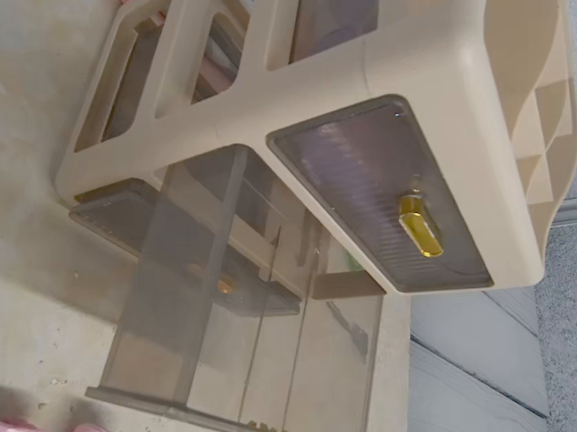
Question: Which of the spot at pixel (448, 6) and the spot at pixel (42, 151) is the camera farther from?
Answer: The spot at pixel (42, 151)

Question: Report the point-to-point distance between the spot at pixel (496, 268) and the spot at pixel (42, 151).
Answer: 29.0 centimeters

Question: What is the direct line distance between the spot at pixel (148, 180) and the spot at pixel (7, 251)?
Answer: 9.4 centimeters

